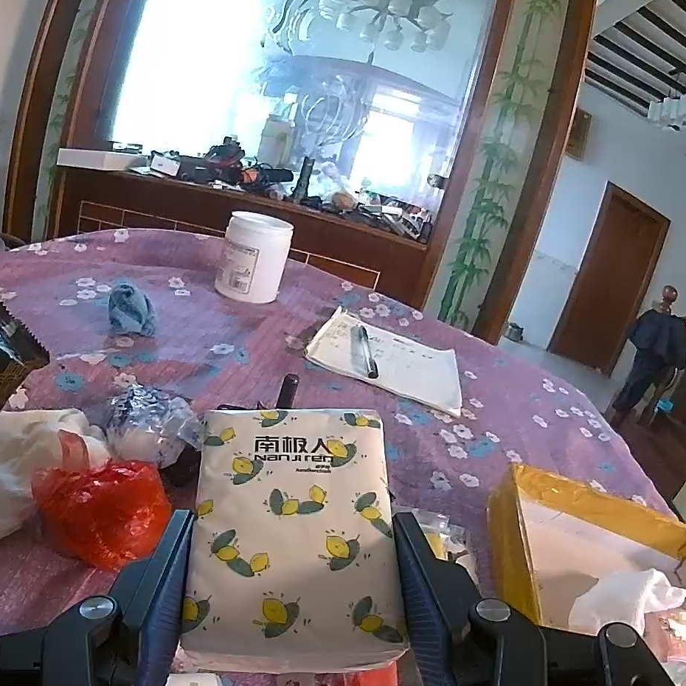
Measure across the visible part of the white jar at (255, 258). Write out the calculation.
Physical size ~ 8.3 cm
Edge pixels: (221, 251), (285, 265)
Size in the image = sqrt((285 - 221)**2 + (265 - 251)**2) = 66 px
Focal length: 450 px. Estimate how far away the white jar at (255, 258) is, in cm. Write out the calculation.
Distance = focal length * physical size / size in the image = 450 * 8.3 / 66 = 56.6 cm
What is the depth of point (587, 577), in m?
0.255
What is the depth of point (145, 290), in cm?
52.8
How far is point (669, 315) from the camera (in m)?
2.214
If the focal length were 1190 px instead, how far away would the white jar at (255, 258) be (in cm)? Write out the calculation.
Distance = focal length * physical size / size in the image = 1190 * 8.3 / 66 = 149.7 cm
